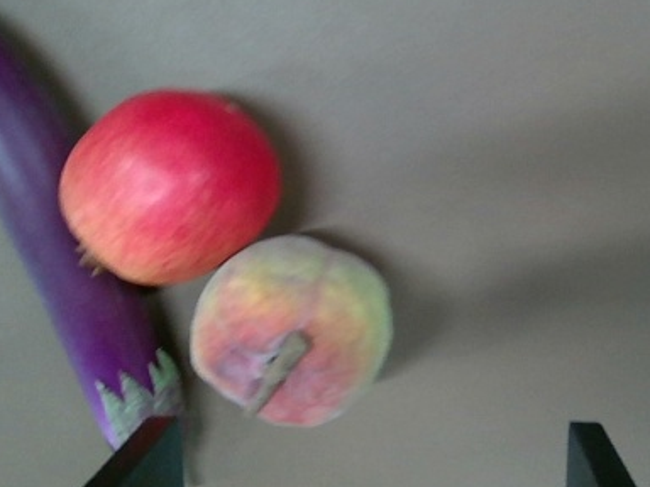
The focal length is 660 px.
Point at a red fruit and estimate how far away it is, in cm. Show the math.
Position in the image: (170, 185)
Endpoints: (83, 245), (254, 124)
Size in the image = √((254 − 83)² + (245 − 124)²) = 209 px
Real size ≈ 7.7 cm
Distance = focal length × real size ÷ size in the image = 660 × 7.7 ÷ 209 = 24.3 cm
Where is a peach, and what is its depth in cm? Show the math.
Position in the image: (293, 325)
Endpoints: (207, 286), (378, 371)
Size in the image = √((378 − 207)² + (371 − 286)²) = 191 px
Real size ≈ 7.2 cm
Distance = focal length × real size ÷ size in the image = 660 × 7.2 ÷ 191 = 24.9 cm
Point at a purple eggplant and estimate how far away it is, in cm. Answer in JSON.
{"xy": [16, 139], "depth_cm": 26.3}
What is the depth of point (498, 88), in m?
0.282
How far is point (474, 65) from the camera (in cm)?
28.1
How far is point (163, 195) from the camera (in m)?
0.230
